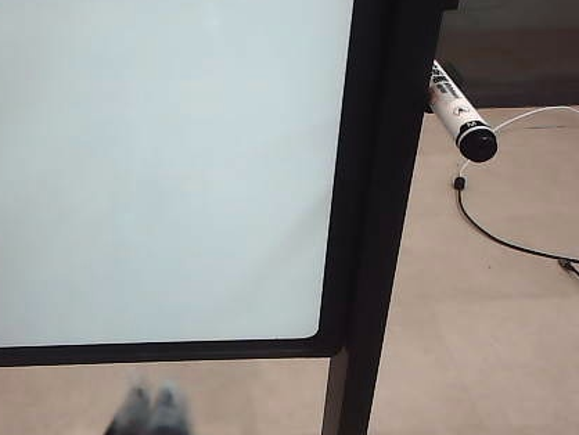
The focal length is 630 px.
Question: By how much should the gripper move forward to bring its tips level with the whiteboard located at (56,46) (mm)? Use a full sentence.
Answer: The fingertips would draw even with the whiteboard after a forward move of 215 mm.

Question: Does the direction the gripper faces take it within 40 mm of the whiteboard?
Answer: No.

